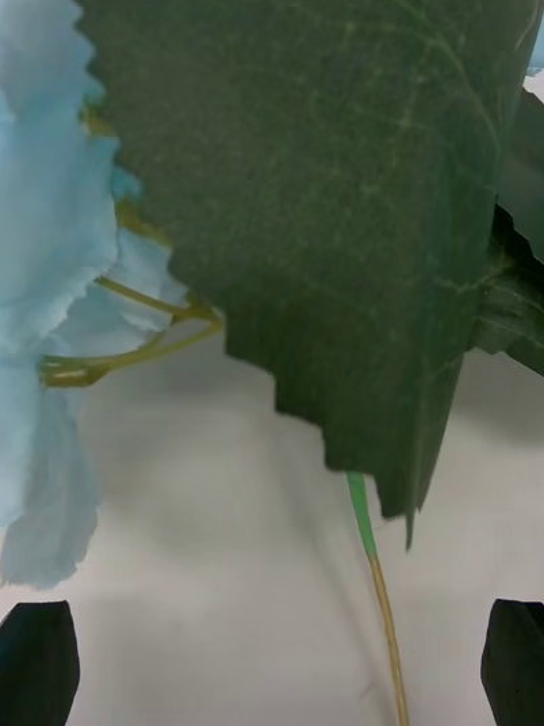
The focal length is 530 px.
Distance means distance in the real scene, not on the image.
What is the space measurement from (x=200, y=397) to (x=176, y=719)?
0.087 meters

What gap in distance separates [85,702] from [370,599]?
0.264 feet

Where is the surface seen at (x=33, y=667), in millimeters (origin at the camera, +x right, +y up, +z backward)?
(-40, -52, -91)

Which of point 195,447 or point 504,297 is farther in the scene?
point 195,447

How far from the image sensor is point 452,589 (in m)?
0.159

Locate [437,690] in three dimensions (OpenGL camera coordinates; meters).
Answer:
(0.050, -0.099, -0.160)

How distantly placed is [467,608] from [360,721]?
0.045 m

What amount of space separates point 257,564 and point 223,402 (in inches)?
1.80

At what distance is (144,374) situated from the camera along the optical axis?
13.9 cm

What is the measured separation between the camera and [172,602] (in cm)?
14.2

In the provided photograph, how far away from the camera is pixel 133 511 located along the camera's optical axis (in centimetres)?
14.0

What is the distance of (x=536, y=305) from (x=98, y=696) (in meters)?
0.146

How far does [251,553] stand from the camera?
0.146 meters

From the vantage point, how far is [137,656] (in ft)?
0.463

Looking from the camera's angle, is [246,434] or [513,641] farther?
[246,434]

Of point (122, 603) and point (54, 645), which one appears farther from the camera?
point (122, 603)

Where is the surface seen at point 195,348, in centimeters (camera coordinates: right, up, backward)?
(-2.0, 0.4, -14.1)

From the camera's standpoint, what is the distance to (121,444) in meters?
0.138

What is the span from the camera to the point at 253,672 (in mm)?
148

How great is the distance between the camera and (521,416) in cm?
16.2

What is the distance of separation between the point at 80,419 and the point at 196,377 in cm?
3.1
